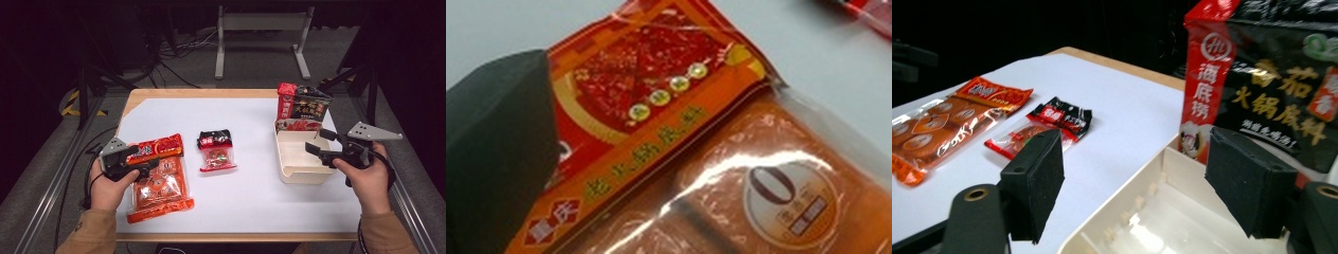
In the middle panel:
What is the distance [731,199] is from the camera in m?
0.178

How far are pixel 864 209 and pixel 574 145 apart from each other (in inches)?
4.51

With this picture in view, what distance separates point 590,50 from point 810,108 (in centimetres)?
10.5

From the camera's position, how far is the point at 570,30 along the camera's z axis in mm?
246

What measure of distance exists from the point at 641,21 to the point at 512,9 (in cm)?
6.6

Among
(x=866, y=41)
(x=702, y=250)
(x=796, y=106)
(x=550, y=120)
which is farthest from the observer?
(x=866, y=41)

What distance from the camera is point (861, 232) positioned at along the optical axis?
171 millimetres

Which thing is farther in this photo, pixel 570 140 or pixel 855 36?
pixel 855 36

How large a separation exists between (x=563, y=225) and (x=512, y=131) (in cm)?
9.9

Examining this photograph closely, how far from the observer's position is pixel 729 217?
0.570ft

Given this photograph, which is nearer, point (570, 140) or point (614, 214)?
point (614, 214)

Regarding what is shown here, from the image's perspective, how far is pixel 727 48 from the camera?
23.1 centimetres

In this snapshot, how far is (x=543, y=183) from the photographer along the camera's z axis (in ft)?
0.307

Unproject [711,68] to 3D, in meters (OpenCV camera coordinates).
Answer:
(0.020, -0.027, 0.223)

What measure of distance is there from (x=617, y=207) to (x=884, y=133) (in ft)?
0.417

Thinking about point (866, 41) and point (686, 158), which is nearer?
point (686, 158)

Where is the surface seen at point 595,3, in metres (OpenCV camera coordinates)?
(-0.038, -0.065, 0.258)

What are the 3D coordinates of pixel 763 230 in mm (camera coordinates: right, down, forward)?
(33, 36, 170)

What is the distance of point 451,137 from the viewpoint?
70 mm

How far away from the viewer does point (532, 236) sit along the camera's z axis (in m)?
0.175

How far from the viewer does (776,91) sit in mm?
217

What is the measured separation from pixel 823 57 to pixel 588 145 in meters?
0.127

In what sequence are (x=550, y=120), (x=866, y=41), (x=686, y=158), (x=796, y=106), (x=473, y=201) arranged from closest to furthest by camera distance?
(x=473, y=201), (x=550, y=120), (x=686, y=158), (x=796, y=106), (x=866, y=41)
